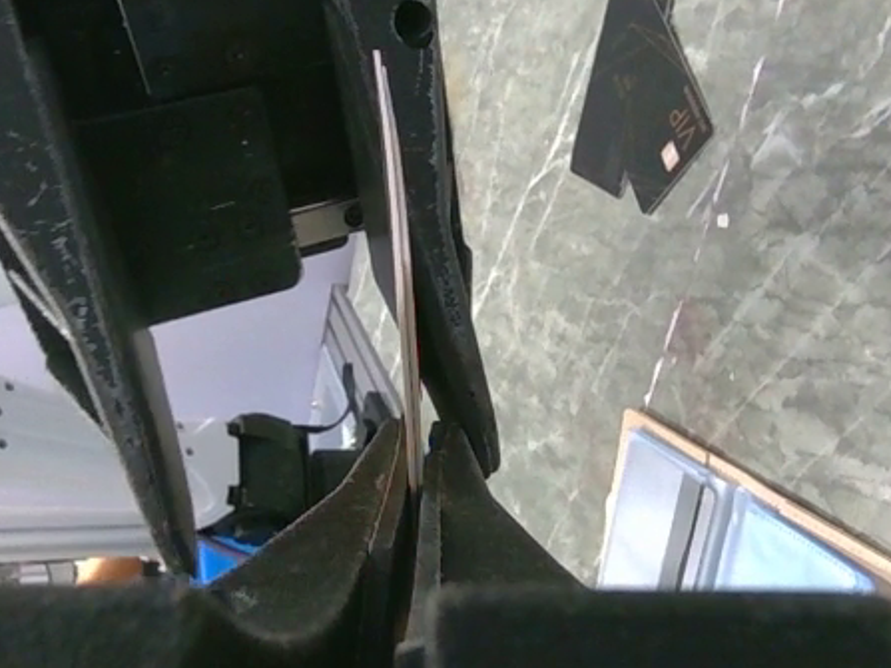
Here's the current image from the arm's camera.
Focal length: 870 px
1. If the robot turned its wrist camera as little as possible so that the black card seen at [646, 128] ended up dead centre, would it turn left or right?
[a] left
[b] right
[b] right
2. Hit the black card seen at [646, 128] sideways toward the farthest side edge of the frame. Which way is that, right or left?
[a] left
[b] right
[a] left
